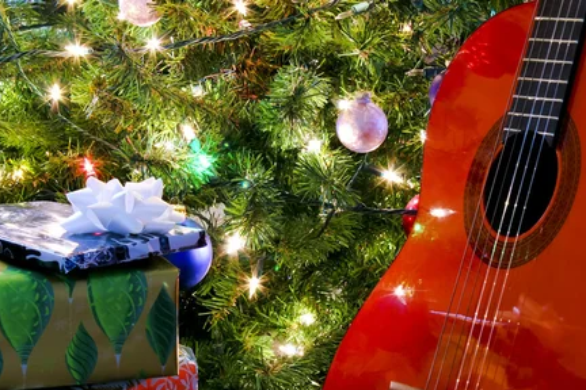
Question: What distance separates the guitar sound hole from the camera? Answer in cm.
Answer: 99.8

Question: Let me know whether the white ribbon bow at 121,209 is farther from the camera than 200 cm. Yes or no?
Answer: no

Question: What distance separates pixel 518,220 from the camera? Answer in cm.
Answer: 99.7

